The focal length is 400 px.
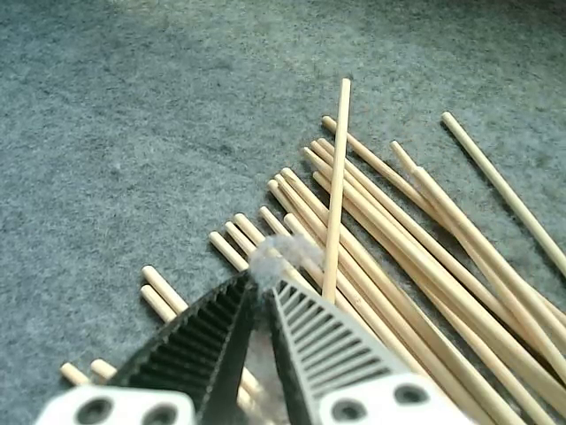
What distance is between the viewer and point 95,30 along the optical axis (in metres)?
0.275

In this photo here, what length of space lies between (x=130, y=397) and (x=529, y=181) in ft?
0.735

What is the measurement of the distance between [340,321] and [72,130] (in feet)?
0.663

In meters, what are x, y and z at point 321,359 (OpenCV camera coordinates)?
(0.009, 0.032, 0.088)

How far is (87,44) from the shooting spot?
268mm

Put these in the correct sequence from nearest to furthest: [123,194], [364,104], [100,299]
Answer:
1. [100,299]
2. [123,194]
3. [364,104]

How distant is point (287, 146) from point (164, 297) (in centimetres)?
10.6

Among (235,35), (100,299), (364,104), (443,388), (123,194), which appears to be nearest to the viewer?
(443,388)

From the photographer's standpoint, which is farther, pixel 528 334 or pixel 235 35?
pixel 235 35

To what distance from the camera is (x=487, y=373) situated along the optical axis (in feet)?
0.545

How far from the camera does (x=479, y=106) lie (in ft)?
0.809

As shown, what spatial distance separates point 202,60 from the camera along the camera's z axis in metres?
0.263

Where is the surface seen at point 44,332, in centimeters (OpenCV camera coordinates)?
(-10.2, 5.1, 17.2)

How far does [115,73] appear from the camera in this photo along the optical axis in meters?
0.255

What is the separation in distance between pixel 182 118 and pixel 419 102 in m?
0.145

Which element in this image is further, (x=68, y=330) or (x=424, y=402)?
(x=68, y=330)

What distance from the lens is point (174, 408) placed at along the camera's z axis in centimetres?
6.9

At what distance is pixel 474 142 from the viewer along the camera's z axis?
0.232 metres

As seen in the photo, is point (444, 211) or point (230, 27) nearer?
point (444, 211)

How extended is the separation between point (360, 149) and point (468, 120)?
0.074 m

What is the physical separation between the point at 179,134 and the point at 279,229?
0.284 ft

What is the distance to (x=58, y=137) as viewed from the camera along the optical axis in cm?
22.7

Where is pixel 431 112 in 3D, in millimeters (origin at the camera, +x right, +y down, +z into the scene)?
(90, -61, 243)
